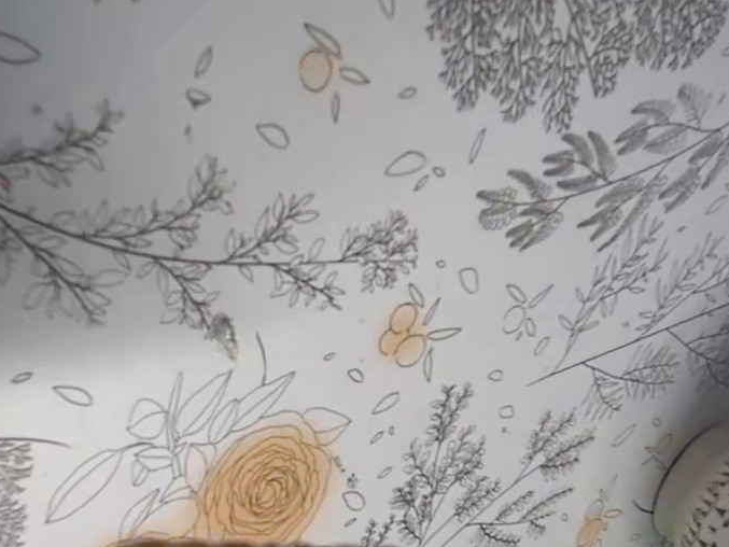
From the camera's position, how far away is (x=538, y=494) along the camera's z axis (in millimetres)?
250

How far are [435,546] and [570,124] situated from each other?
0.12m

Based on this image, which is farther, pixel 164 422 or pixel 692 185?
pixel 692 185

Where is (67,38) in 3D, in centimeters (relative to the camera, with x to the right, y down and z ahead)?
(-4.9, -3.5, 12.0)

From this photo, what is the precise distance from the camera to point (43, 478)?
135 millimetres

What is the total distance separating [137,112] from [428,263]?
0.08 m

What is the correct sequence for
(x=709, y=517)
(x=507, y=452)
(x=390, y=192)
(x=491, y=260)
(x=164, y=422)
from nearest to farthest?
1. (x=164, y=422)
2. (x=390, y=192)
3. (x=491, y=260)
4. (x=507, y=452)
5. (x=709, y=517)

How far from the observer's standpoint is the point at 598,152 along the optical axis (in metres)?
0.21

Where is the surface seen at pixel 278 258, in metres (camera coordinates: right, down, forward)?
(-0.019, -0.002, 0.157)

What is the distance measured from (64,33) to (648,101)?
6.15 inches

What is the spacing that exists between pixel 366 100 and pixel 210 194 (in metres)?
0.04

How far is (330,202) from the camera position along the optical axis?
0.16m

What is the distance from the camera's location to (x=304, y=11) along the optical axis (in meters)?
0.15

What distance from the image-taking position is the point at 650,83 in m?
0.22

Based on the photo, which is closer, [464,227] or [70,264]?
[70,264]

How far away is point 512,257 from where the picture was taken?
8.04 inches

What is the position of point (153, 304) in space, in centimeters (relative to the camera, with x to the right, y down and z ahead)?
(-4.2, 0.6, 14.2)

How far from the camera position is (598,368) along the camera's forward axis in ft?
0.81

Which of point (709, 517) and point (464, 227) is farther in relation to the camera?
point (709, 517)

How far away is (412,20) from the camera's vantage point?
163 millimetres

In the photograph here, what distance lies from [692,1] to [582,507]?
15.2 cm

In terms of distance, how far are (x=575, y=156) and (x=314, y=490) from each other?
0.344 feet

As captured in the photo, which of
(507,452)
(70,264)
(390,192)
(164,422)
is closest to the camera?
(70,264)
